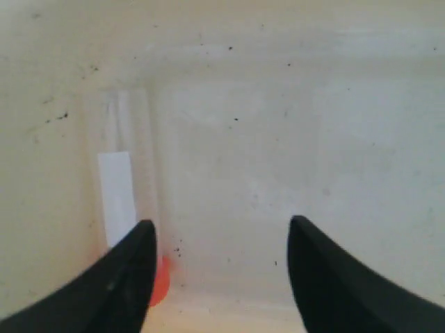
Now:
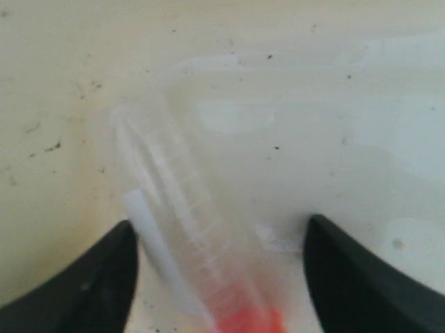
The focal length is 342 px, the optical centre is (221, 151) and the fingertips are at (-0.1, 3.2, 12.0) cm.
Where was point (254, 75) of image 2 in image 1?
[218, 62]
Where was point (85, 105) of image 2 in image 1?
[86, 84]
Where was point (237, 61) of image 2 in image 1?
[205, 51]
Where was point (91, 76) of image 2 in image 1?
[91, 61]
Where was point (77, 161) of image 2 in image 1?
[79, 129]
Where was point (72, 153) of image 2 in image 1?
[76, 122]
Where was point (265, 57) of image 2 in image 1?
[227, 48]
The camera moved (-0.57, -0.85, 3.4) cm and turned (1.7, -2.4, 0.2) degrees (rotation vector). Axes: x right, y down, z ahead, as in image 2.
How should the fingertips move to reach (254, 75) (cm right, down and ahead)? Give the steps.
Same point in image 1: (218, 62)
Lens distortion: small
Without the rotation = (218, 62) rotated by (-1.7, 2.4, -0.2) degrees = (232, 73)
Shift in x = 232 - 254 = -22 px
Pixels from centre = 232 - 221 = 11 px
Depth = (focal length * move right - pixels from centre * move ahead) / shift = (342 * (-0.57) - 11 * 3.4) / (-22) = (-194.94 - 37.4) / (-22) = -232.34 / (-22) = 10.6 cm
Right of the camera = (x - centre x) * depth / focal length = (254 - 221) * 10.6 / 342 = 1.0 cm
Down from the camera = (y - centre y) * depth / focal length = (75 - 151) * 10.6 / 342 = -2.4 cm
Offset = (right, down, depth) - fingertips = (1.0, -2.4, 10.6) - (-0.1, 3.2, 12.0) = (1.1, -5.6, -1.4) cm
If I closed now, would that point be between the fingertips? no
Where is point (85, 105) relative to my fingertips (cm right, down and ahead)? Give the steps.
Same point in image 1: (86, 84)
Lens distortion: small
Without the rotation = (86, 84) rotated by (-1.7, 2.4, -0.2) degrees = (103, 96)
Shift in x = 103 - 85 = 18 px
Pixels from centre = 103 - 221 = -118 px
Depth = (focal length * move right - pixels from centre * move ahead) / shift = (342 * (-0.57) - (-118) * 3.4) / 18 = (-194.94 - (-401.2)) / 18 = 206.26 / 18 = 11.5 cm
Right of the camera = (x - centre x) * depth / focal length = (85 - 221) * 11.5 / 342 = -4.6 cm
Down from the camera = (y - centre y) * depth / focal length = (105 - 151) * 11.5 / 342 = -1.5 cm
Offset = (right, down, depth) - fingertips = (-4.6, -1.5, 11.5) - (-0.1, 3.2, 12.0) = (-4.5, -4.7, -0.5) cm
If I closed now, would that point be between the fingertips? no
